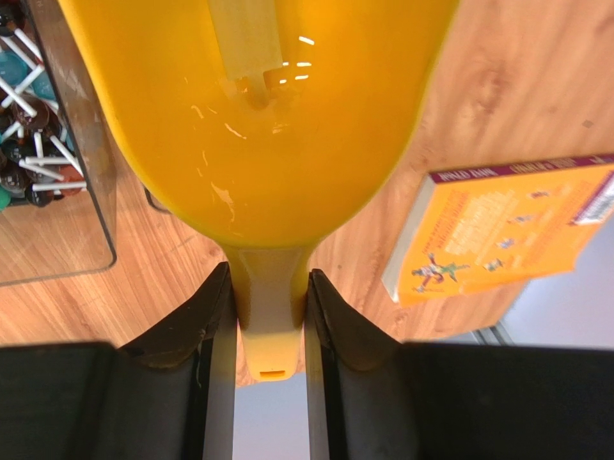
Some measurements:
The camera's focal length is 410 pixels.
Distance of the surface at (129, 288) from the lens? Use cm. Just the number.
30.3
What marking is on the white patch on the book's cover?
A barcode
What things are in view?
A glossy yellow-orange object between black gripper fingers, an orange book, and a clear container of lollipops on a wooden surface.
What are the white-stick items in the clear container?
Lollipops
The surface at (30, 363) is how far from the orange book located at (515, 220)? Use cm. Just the number.
37.3
